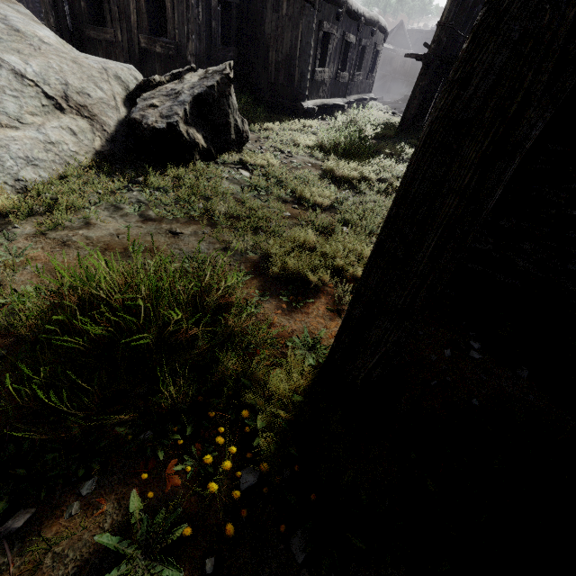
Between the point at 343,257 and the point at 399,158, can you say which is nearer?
the point at 343,257

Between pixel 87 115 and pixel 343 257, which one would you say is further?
pixel 87 115

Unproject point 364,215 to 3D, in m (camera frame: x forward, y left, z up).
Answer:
(4.58, -1.21, 1.15)

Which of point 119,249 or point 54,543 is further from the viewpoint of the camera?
point 119,249

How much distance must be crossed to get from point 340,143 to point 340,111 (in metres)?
6.35

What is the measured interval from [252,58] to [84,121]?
711cm

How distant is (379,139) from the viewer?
9.41 meters

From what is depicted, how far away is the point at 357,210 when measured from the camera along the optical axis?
446 centimetres

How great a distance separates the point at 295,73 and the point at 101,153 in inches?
278

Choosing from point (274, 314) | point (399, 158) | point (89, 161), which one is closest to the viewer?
point (274, 314)

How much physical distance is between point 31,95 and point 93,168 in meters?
1.22

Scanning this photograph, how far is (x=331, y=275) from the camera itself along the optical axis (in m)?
3.17

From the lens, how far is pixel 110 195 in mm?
3801

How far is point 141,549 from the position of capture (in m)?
1.26

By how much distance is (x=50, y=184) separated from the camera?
377 centimetres

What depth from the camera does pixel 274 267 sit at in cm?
280

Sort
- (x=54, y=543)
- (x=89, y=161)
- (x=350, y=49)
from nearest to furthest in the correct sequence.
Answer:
1. (x=54, y=543)
2. (x=89, y=161)
3. (x=350, y=49)

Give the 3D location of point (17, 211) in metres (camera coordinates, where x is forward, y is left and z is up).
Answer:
(3.01, 2.83, 0.79)

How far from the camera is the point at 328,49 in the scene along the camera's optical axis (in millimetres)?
9562

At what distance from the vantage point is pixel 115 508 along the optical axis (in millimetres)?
1400

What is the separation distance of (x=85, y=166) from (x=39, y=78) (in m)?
1.24

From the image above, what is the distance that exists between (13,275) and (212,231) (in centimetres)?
186

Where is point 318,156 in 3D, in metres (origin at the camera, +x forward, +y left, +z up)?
(6.66, -0.70, 3.05)
